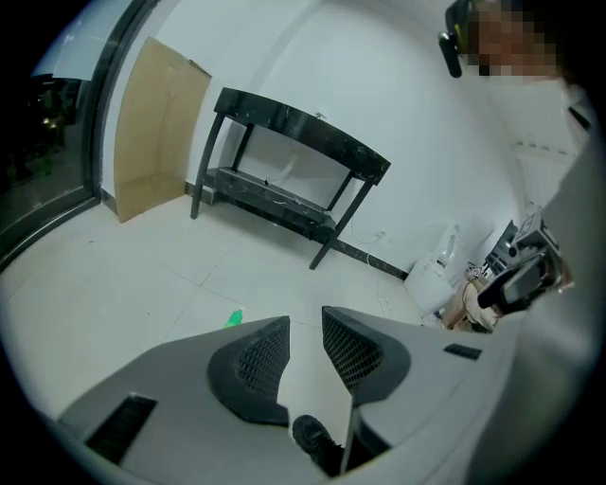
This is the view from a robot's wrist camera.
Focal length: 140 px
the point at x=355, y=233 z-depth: 1.40 metres
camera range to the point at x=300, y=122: 0.57 metres
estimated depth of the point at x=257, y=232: 1.10 metres
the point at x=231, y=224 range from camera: 1.03 metres
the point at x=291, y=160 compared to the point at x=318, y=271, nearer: The point at x=291, y=160
